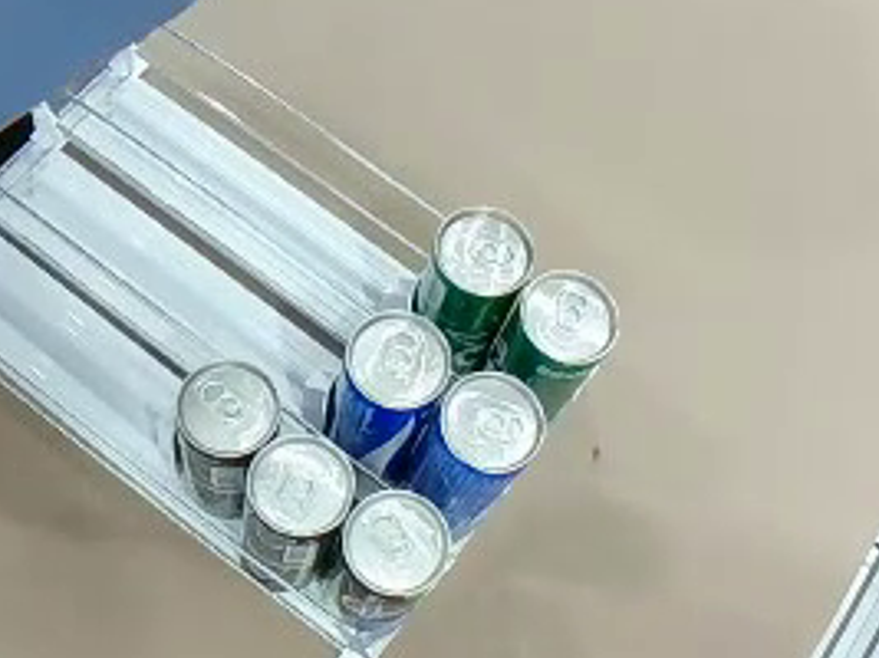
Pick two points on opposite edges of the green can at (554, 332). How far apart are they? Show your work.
Physical span ≈ 4.9 cm
Endpoints: (517, 302), (593, 364)
Apparent span = √((593 − 517)² + (364 − 302)²) = 98 px
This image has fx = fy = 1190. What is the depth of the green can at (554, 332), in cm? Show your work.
Distance from the camera = focal length × physical span / apparent span = 1190 × 4.9 / 98 = 59.5 cm
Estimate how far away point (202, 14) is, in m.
0.79
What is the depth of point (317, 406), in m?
0.70
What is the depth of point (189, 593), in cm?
66.8
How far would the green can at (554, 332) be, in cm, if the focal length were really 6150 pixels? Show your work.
Distance from the camera = focal length × physical span / apparent span = 6150 × 4.9 / 98 = 307.5 cm
